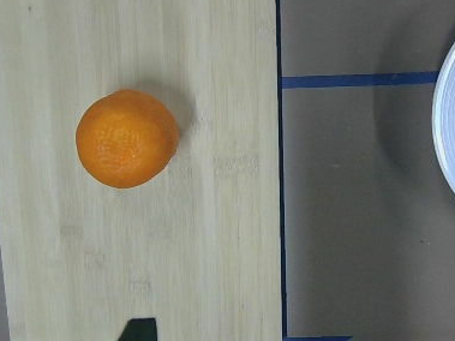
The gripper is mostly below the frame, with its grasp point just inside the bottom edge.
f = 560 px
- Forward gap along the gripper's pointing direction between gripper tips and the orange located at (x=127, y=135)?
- 244 millimeters
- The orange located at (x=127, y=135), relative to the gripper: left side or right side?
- Left
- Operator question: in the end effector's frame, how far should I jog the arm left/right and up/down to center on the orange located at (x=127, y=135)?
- 123 millimeters to the left, 28 millimeters up
